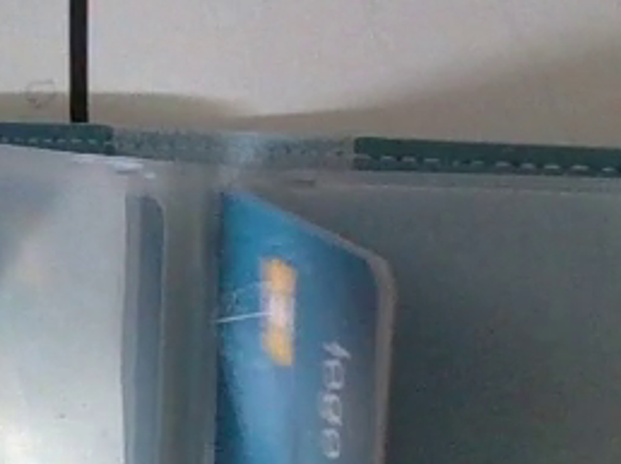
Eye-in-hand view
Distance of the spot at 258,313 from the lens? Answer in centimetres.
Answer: The distance between the lens and the spot at 258,313 is 11.4 cm.
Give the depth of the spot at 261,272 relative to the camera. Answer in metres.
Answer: The spot at 261,272 has a depth from the camera of 0.113 m.
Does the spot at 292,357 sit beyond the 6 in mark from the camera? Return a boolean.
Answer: false
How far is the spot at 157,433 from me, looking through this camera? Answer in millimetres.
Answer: The range from the camera to the spot at 157,433 is 129 mm.
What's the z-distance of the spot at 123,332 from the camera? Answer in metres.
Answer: From the viewpoint of this photo, the spot at 123,332 is 0.130 m away.
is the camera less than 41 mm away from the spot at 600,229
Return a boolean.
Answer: false
